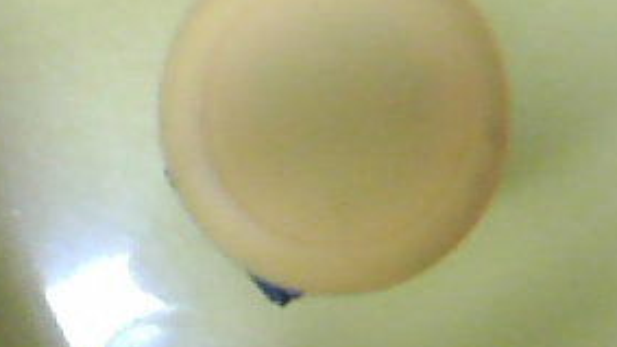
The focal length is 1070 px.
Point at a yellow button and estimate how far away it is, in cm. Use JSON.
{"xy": [334, 90], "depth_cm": 12.0}
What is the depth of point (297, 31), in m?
0.119
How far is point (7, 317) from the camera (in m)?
0.190
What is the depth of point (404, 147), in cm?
12.0
